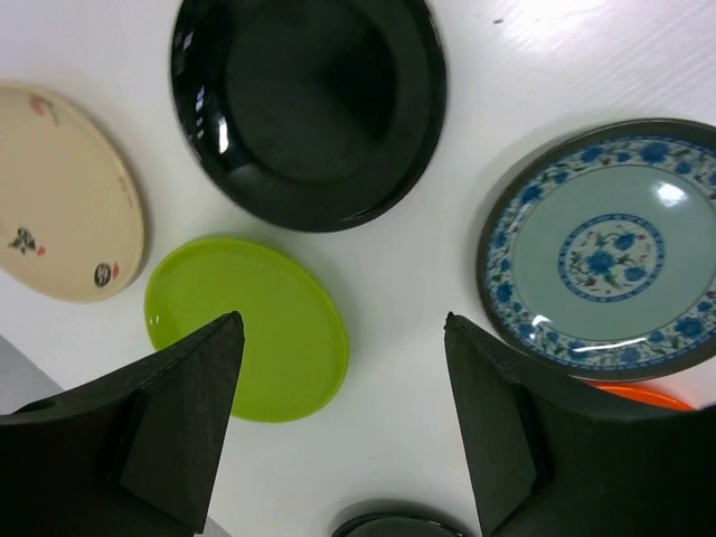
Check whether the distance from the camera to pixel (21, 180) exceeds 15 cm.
Yes

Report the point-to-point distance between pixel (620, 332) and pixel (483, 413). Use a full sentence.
The estimated distance from pixel (483, 413) to pixel (620, 332) is 19.9 cm.

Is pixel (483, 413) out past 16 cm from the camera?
No

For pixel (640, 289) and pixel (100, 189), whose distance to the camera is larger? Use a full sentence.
Of pixel (640, 289) and pixel (100, 189), the camera is farther from pixel (100, 189).

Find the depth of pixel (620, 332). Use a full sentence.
Pixel (620, 332) has a depth from the camera of 25.8 cm.

